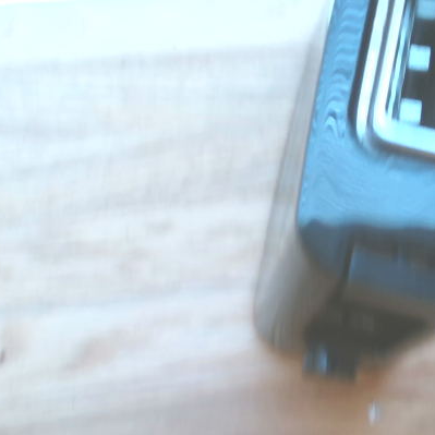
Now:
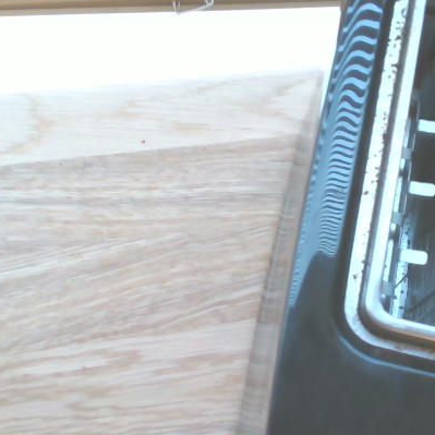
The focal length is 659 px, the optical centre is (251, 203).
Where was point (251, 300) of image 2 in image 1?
[268, 185]
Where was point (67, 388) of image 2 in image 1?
[113, 251]
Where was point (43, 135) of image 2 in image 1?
[85, 37]
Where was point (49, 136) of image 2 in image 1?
[91, 38]
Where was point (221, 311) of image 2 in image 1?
[243, 192]
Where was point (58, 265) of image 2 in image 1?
[102, 150]
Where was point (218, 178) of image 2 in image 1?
[240, 79]
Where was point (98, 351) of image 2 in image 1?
[139, 222]
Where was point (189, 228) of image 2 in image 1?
[215, 122]
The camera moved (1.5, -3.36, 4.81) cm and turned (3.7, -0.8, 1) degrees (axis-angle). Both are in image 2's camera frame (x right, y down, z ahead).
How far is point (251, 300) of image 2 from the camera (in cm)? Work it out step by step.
In image 1: (268, 185)
Lens distortion: small
Without the rotation = (268, 185) rotated by (-3.7, 0.8, -1) degrees = (277, 227)
Shift in y = 227 - 300 = -73 px
Pixels from centre = 227 - 203 = 24 px
Depth = (focal length * move down - pixels from centre * move ahead) / shift = (659 * (-3.36) - 24 * 4.81) / (-73) = (-2214.24 - 115.44) / (-73) = -2329.68 / (-73) = 31.9 cm
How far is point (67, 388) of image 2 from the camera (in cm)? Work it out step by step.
In image 1: (113, 251)
Lens distortion: small
Without the rotation = (113, 251) rotated by (-3.7, 0.8, -1) degrees = (123, 296)
Shift in y = 296 - 388 = -92 px
Pixels from centre = 296 - 203 = 93 px
Depth = (focal length * move down - pixels from centre * move ahead) / shift = (659 * (-3.36) - 93 * 4.81) / (-92) = (-2214.24 - 447.33) / (-92) = -2661.57 / (-92) = 28.9 cm
